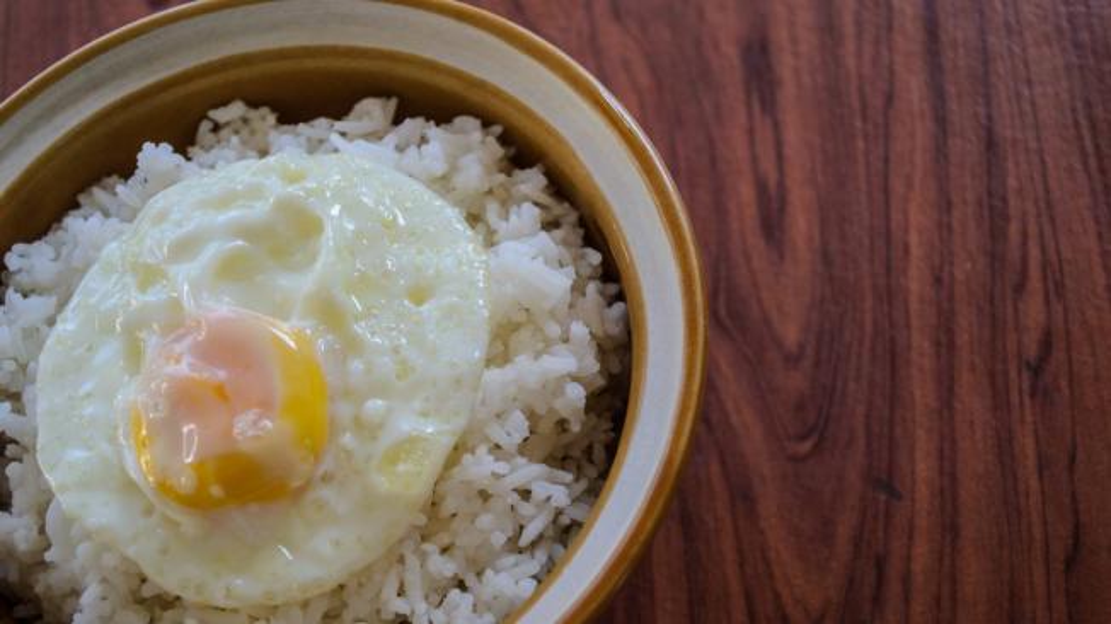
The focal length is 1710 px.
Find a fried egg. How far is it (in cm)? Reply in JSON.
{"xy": [266, 375], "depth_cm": 34.2}
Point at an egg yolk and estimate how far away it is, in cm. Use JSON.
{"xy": [230, 411], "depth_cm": 34.1}
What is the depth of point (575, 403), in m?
0.37
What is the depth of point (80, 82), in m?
0.38
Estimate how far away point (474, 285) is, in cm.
36.5
